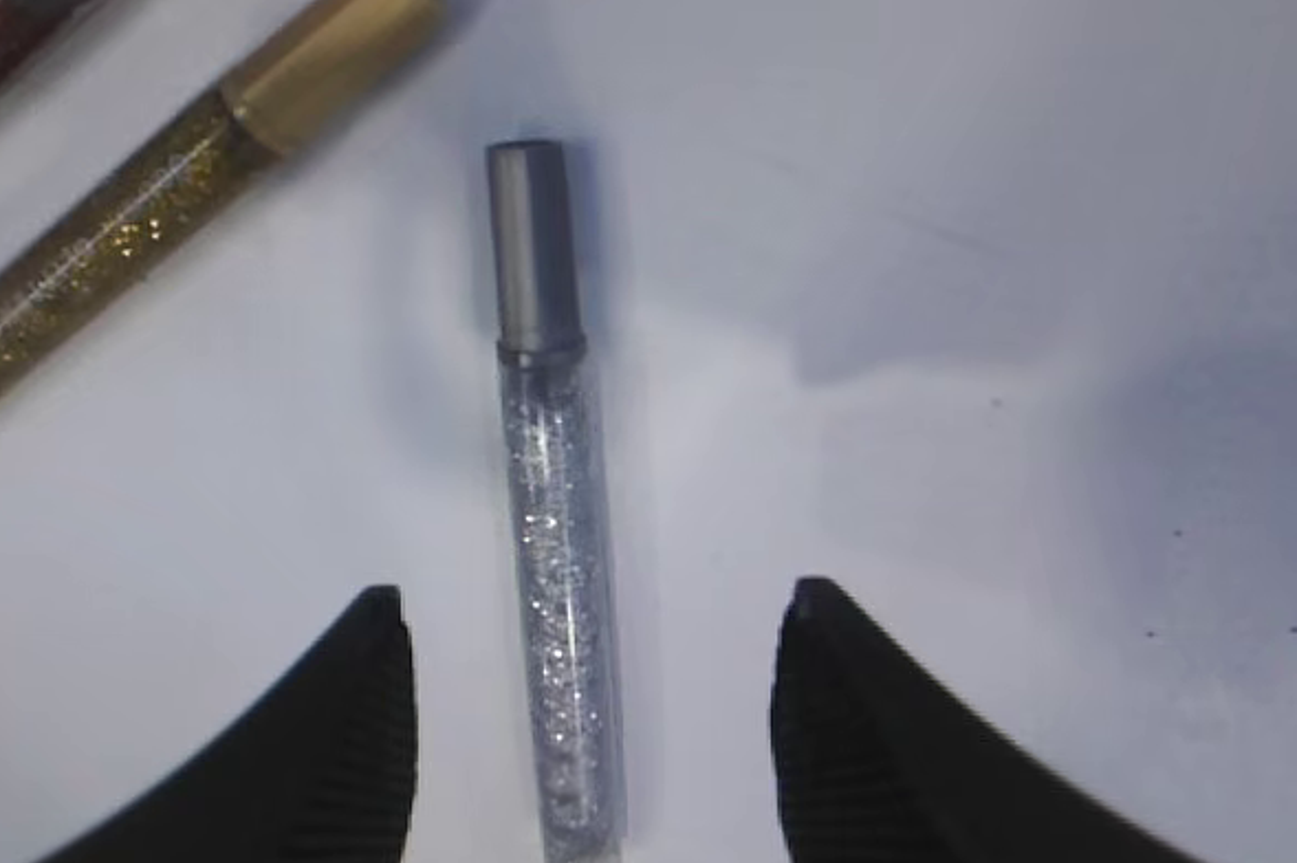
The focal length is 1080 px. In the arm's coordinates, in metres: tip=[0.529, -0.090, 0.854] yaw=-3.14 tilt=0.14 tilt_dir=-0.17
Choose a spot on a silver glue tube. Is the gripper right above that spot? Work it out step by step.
Silver glue tube: at (553, 580)
Spot straight below the gripper: (628, 405)
Offset right in the image ≈ -0.010 m
Offset up in the image ≈ -0.025 m
Image right, in the arm's axes = (cos(yaw), sin(yaw)) = (cos(-3.14), sin(-3.14)) = (-1.000, -0.002)
Image up, in the arm's axes = (-sin(yaw), cos(yaw)) = (0.002, -1.000)
Move = offset right · image right + offset up · image up = -0.010 · (-1.000, -0.002) + (-0.025) · (0.002, -1.000) = (0.010, 0.025) m
New position = tip + move = (0.529, -0.090) + (0.010, 0.025) = (0.539, -0.065) m
Distance to move = √(0.010² + 0.025²) = 0.027 m
Lined up (within 0.02 m)? 0.027 ≥ 0.02, so no
